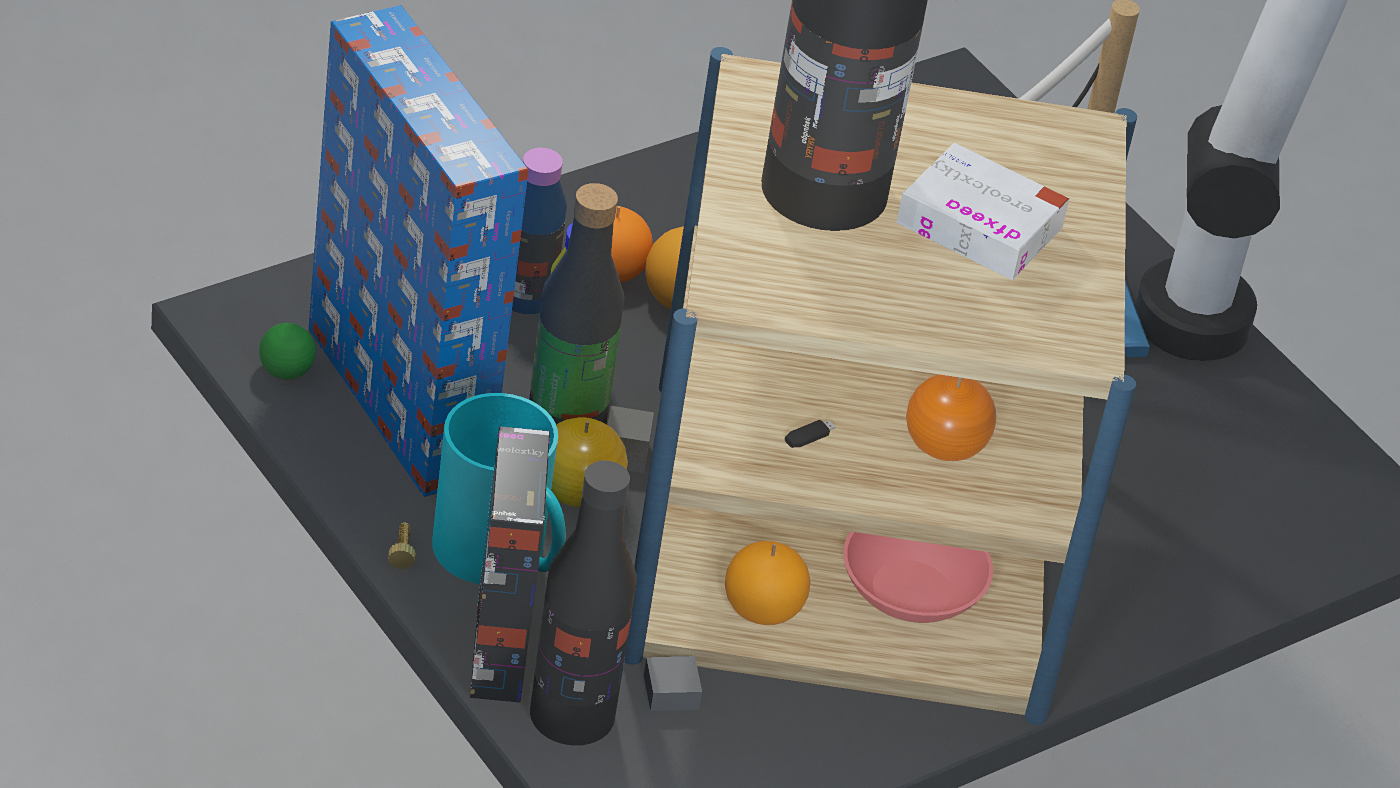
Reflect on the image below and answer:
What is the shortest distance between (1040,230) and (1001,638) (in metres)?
0.339

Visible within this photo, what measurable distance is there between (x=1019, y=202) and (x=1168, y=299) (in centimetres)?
47.1

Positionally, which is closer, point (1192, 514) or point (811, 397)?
point (811, 397)

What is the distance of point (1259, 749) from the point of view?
3.667 metres

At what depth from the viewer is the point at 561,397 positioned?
112.89 inches

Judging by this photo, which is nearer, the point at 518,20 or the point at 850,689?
the point at 850,689

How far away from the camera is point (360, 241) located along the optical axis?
2839 millimetres

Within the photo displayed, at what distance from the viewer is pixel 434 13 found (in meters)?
4.353

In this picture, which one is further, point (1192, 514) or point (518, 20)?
point (518, 20)

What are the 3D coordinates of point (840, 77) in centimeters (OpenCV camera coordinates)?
(9.2, -20.7, 254.5)

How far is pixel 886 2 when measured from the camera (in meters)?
2.505

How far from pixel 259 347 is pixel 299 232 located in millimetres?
1138

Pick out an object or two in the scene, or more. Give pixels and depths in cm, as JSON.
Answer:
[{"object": "block", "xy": [672, 683], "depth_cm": 272.6}, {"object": "bottle", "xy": [539, 228], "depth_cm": 296.5}]

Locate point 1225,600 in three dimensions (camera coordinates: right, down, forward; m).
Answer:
(0.390, 0.153, 2.883)

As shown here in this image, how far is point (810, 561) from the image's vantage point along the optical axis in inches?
111.62

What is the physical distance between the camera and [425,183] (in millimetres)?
2705

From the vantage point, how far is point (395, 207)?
2764 millimetres

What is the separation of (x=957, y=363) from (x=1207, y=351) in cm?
56.3
